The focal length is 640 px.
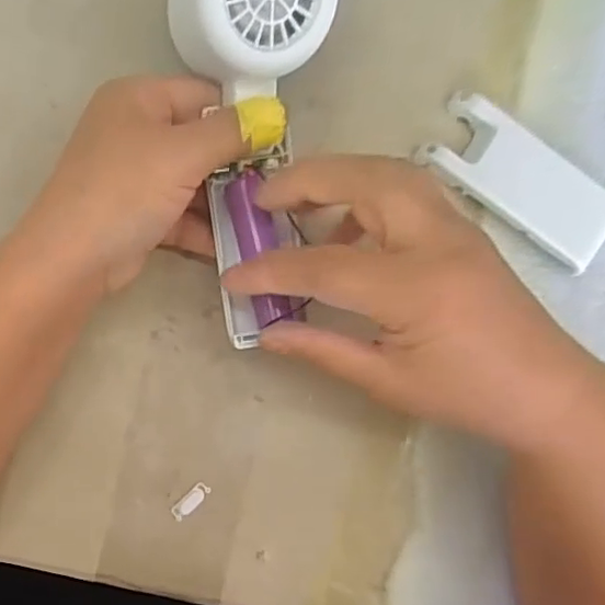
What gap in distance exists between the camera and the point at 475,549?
0.353 meters

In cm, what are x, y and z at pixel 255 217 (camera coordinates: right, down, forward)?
(-2.4, -3.4, 29.6)

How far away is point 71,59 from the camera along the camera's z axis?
0.322 metres

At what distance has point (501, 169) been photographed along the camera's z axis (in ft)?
1.194

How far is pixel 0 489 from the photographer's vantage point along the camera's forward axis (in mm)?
287

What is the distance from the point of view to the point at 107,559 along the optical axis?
0.297m

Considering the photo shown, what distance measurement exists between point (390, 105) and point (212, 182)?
110 mm

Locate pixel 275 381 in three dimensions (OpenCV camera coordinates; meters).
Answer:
(-0.016, 0.043, 0.336)

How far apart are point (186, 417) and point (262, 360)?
1.91 inches

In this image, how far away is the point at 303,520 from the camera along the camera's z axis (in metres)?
0.335

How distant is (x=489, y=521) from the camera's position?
35.3 cm

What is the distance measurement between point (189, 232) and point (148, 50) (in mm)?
91

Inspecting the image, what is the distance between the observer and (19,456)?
0.291 m

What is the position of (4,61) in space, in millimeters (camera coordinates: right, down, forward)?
(-146, -115, 313)

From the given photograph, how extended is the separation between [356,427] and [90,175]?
0.186m

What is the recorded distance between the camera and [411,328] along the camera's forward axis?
0.253 metres
